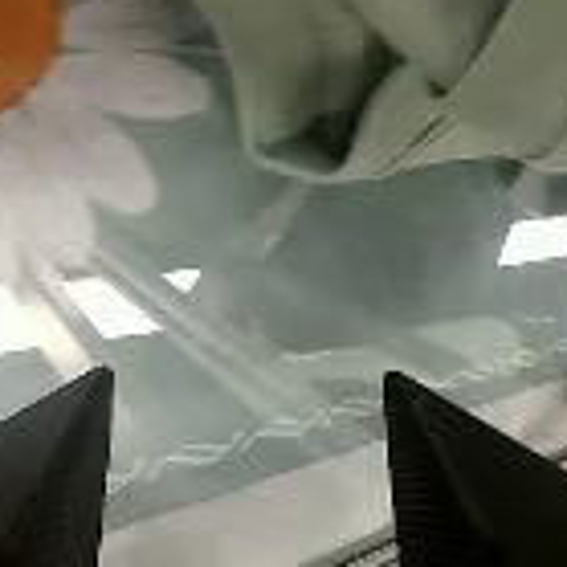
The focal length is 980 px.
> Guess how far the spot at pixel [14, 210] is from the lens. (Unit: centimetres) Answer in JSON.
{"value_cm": 19.4}
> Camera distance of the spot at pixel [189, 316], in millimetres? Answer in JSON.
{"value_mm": 243}
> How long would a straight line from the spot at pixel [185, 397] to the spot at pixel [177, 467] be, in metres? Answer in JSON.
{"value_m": 0.023}
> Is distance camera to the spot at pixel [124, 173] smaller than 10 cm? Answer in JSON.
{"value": false}
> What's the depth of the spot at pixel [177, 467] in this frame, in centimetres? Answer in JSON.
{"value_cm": 26.8}
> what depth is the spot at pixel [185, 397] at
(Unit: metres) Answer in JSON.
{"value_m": 0.257}
